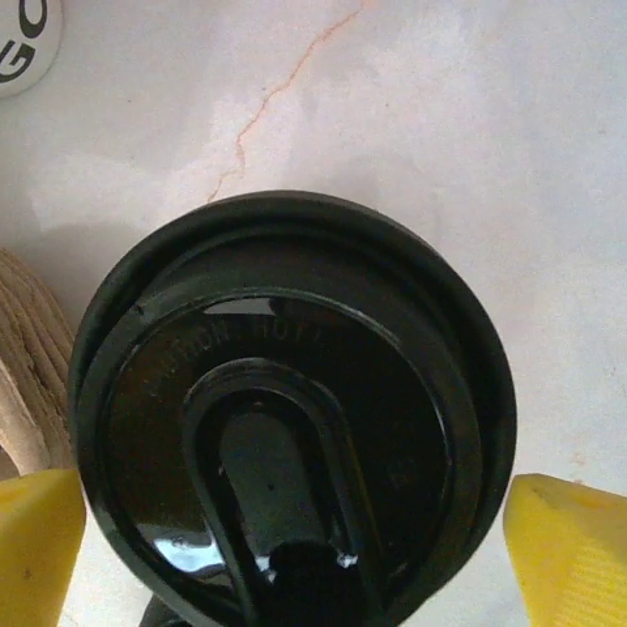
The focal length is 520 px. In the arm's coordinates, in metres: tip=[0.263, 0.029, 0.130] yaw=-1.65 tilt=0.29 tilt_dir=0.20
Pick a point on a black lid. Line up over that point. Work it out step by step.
Black lid: pixel (290, 392)
Going straight down, the gripper lands at: (294, 497)
Error right in the image ≈ 0.000 m
Error up in the image ≈ 0.024 m
Image right, in the arm's axes = (cos(yaw), sin(yaw)) = (cos(-1.65), sin(-1.65)) = (-0.079, -0.997)
Image up, in the arm's axes = (-sin(yaw), cos(yaw)) = (0.997, -0.079)
Move = error right * image right + error up * image up = 0.000 * (-0.079, -0.997) + 0.024 * (0.997, -0.079) = (0.024, -0.002) m
Target = tip + move = (0.263, 0.029) + (0.024, -0.002) = (0.287, 0.027) m
Distance to move = sqrt(0.024^2 + (-0.002)^2) = 0.024 m
Already lined up (within 0.02 m)? 0.024 >= 0.02, so no
